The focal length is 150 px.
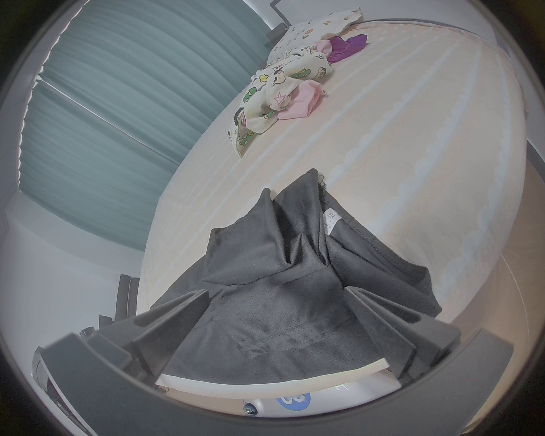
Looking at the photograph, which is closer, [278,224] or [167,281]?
[278,224]

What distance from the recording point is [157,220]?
0.815m

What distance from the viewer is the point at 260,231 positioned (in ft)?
0.582

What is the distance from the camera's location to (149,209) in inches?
61.04

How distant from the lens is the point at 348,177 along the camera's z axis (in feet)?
0.491

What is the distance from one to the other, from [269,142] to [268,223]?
7.85 inches

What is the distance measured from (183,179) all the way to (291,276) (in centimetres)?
80.0

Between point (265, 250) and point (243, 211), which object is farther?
point (243, 211)

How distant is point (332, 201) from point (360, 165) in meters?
0.055

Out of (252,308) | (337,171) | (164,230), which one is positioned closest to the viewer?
(252,308)

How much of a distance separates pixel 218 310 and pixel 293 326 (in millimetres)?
112

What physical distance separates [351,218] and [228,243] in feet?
0.547

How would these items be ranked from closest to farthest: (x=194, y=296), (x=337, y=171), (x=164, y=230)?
(x=194, y=296) < (x=337, y=171) < (x=164, y=230)

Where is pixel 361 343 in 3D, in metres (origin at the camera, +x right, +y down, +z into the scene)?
(0.067, 0.094, 0.079)

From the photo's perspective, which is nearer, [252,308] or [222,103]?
[252,308]

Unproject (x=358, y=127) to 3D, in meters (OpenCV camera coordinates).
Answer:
(0.117, -0.123, 0.163)

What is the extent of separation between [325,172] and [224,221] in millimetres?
194

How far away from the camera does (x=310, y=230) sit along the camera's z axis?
139 millimetres

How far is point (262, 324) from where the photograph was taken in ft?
0.419

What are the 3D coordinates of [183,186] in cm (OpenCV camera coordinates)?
(-41.4, -15.0, 62.1)

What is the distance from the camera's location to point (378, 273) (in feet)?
0.310

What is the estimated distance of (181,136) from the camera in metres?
1.230

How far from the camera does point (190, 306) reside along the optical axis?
2.71 inches
